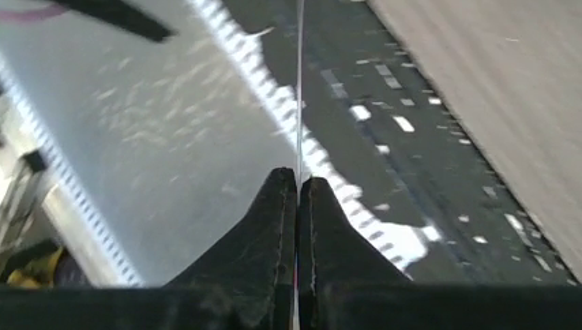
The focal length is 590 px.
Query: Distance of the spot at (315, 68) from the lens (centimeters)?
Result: 41
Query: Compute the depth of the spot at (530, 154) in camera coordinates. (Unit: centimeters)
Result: 34
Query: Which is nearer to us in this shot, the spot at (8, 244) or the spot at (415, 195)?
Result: spot at (415, 195)
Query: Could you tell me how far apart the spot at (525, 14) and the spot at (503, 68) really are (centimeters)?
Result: 3
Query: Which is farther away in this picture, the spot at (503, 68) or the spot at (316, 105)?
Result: spot at (316, 105)
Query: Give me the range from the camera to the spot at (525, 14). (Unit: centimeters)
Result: 31
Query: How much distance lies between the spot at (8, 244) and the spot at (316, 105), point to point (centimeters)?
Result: 69
